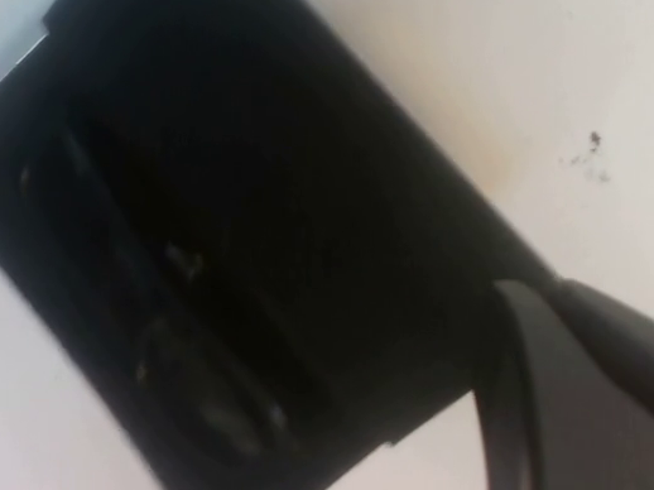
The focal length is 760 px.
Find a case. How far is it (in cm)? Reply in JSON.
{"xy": [225, 174], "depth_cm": 23.5}
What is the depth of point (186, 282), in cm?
24.1
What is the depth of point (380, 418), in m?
0.22
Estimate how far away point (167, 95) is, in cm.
24.1
